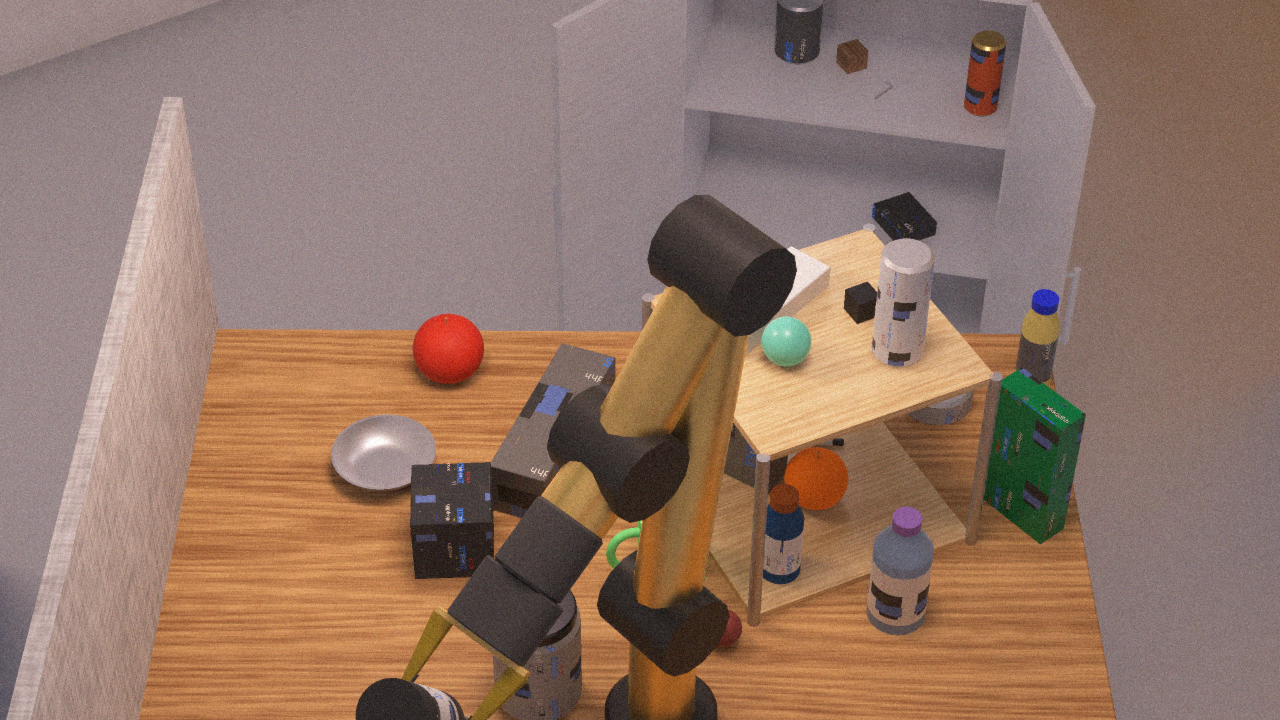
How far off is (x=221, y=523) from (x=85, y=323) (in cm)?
167.8

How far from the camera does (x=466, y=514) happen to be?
7.952 ft

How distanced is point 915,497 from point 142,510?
836mm

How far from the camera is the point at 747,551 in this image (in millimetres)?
2492

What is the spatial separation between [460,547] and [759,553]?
1.066 ft

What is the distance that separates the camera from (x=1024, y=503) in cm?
250.1

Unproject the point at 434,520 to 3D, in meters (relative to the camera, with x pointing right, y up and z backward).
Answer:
(-0.215, -0.168, -2.417)

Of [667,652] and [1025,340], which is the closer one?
[667,652]

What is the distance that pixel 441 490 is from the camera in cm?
244.9

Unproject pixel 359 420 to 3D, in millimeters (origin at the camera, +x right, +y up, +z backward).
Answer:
(-317, -68, -2608)

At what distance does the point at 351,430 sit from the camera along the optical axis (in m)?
2.60

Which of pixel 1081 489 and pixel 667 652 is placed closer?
pixel 667 652

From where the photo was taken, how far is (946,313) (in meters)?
4.12

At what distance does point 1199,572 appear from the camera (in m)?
3.69

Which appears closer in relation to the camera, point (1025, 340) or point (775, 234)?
point (1025, 340)

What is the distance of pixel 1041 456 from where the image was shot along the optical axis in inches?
96.02

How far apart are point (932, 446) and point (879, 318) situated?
342mm
